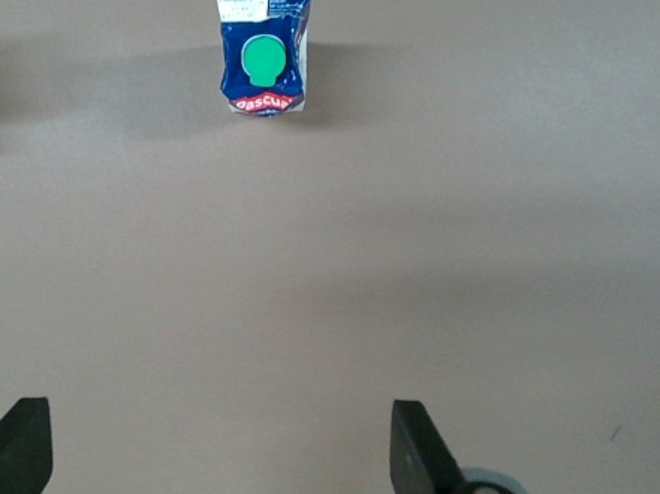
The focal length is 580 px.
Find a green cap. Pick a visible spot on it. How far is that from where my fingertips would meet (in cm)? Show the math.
Where the fingertips would meet: pixel (221, 438), depth ≈ 16.4 cm
Green cap: pixel (264, 51), depth ≈ 42.0 cm
Forward = object depth − fingertip depth = 42.0 − 16.4 = 25.6 cm
Right of the fingertips ≈ 1.5 cm
Down from the fingertips ≈ -18.3 cm
Distance = √(forward² + right² + down²) = √(25.6² + 1.5² + (-18.3)²) = 31.5 cm
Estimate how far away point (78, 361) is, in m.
0.647
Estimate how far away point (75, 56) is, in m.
0.609
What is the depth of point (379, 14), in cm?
59.9
